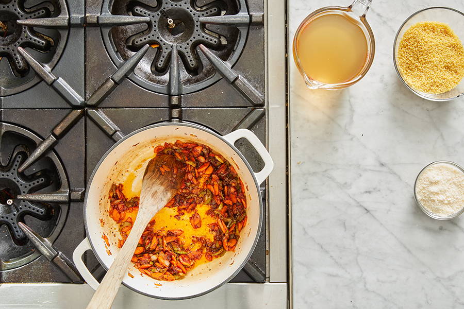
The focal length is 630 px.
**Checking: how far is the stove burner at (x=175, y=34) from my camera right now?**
Around 108.4 cm.

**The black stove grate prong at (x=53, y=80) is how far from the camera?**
Around 105.2 cm.

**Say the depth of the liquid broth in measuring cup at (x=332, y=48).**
Around 101.7 cm.

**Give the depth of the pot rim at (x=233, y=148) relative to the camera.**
Around 96.4 cm.

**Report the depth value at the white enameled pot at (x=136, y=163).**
Around 109.1 cm.

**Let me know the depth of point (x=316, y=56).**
Around 101.8 cm.

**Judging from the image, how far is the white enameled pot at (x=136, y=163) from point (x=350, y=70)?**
Around 39.2 cm.

